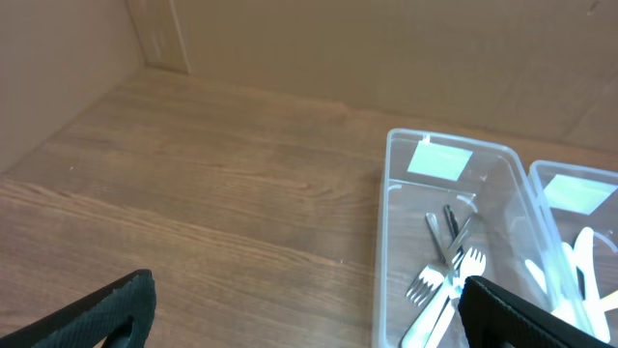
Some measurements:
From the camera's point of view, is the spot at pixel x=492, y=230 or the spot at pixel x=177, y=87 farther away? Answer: The spot at pixel x=177, y=87
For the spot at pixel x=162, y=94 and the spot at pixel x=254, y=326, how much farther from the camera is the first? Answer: 307 mm
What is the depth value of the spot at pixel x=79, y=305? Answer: 69 mm
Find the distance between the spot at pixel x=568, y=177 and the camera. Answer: 438 mm
